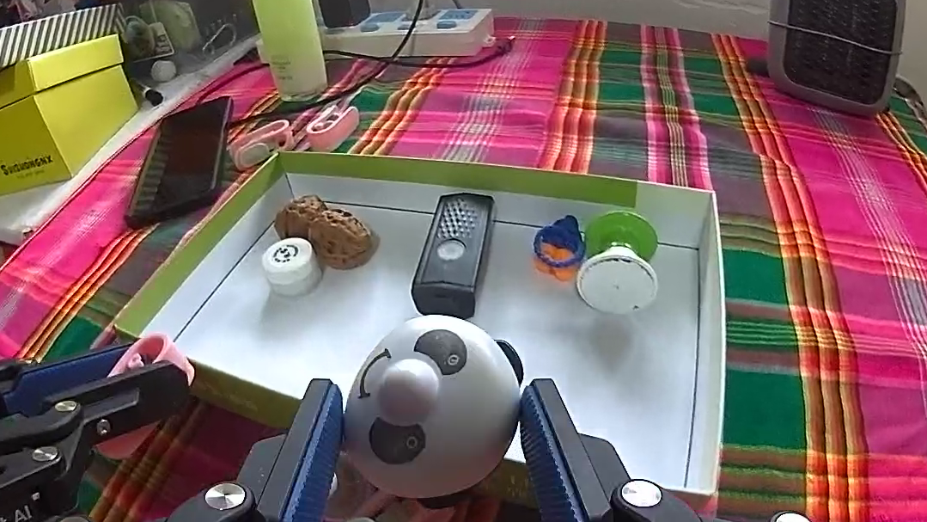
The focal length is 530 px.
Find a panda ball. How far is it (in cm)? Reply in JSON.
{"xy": [431, 412], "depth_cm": 11.1}
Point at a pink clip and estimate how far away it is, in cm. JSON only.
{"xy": [336, 120], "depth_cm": 35.7}
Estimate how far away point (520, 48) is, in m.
0.461
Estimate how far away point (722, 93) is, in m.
0.356
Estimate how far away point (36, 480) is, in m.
0.088
